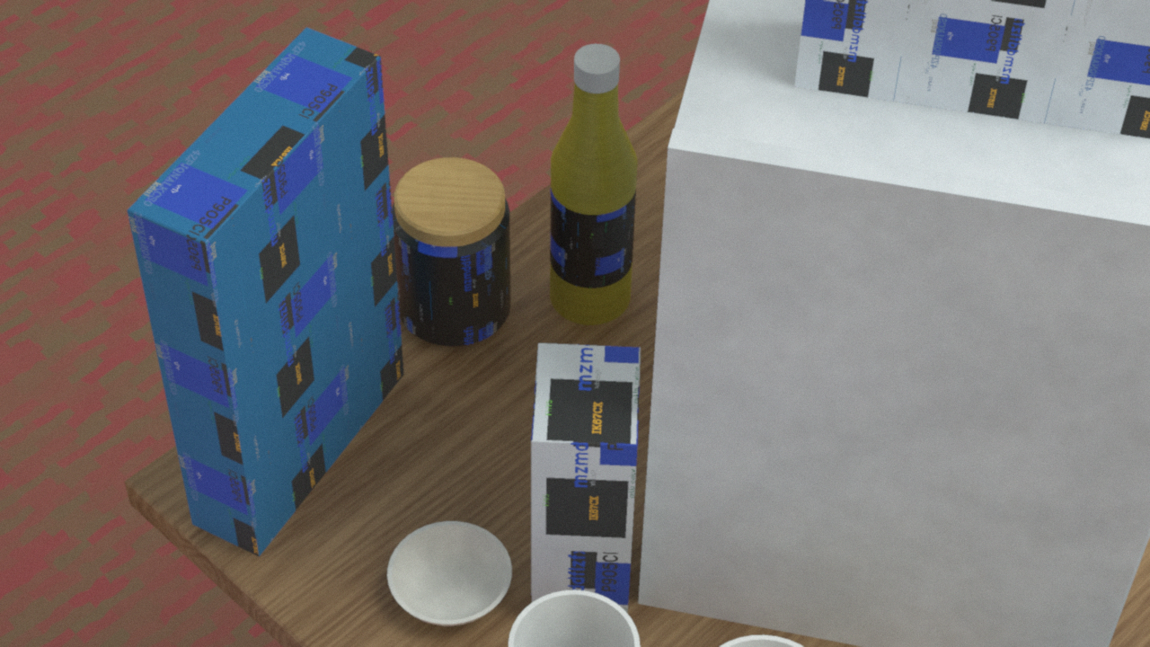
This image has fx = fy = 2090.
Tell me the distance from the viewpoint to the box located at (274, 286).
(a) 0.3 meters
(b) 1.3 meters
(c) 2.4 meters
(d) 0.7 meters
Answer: b
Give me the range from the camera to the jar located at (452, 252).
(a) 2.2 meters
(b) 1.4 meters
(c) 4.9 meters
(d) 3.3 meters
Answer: b
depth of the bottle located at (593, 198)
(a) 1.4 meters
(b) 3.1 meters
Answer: a
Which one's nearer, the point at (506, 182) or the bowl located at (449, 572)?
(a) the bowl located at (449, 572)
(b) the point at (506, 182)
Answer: a
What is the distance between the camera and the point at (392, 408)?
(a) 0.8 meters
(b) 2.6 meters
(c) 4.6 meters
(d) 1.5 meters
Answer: d
